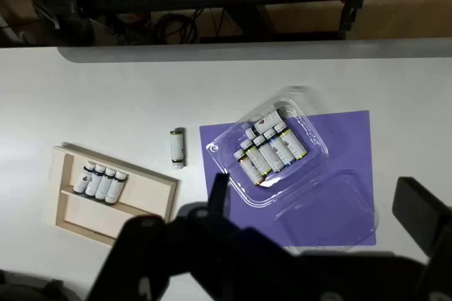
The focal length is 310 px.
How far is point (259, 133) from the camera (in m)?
0.587
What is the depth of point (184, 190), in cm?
65.3
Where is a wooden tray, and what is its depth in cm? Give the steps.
Position in the image: (82, 215)
Edges: (92, 239), (118, 160)
Apparent span = sqrt((118 - 92)**2 + (239 - 160)**2) = 83 px
Real span ~ 19.1 cm
Depth = focal length * real span / apparent span = 310 * 19.1 / 83 = 71.3 cm
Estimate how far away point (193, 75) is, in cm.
61.3
